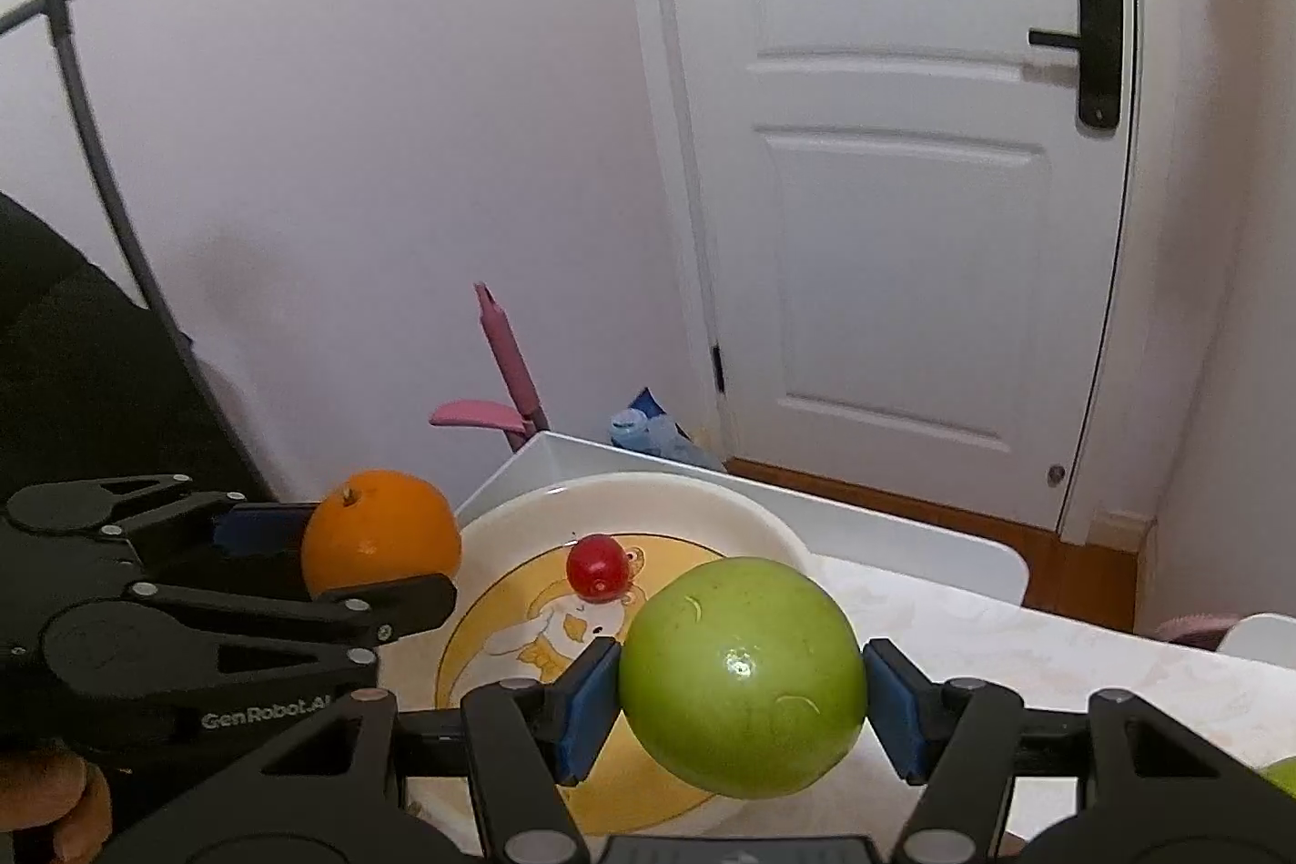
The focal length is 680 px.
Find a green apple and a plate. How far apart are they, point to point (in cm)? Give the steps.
Green apple: pixel (740, 680), depth ≈ 11.5 cm
Plate: pixel (518, 623), depth ≈ 31.2 cm
Gap in the image plane ≈ 11.0 cm
Depth gap = 31.2 − 11.5 = 19.7 cm
Straight-line distance = √(gap in the image plane² + depth gap²) = √(11.0² + 19.7²) = 22.6 cm
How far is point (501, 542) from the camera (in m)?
0.33
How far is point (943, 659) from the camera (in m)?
0.28
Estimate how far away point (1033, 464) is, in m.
1.24
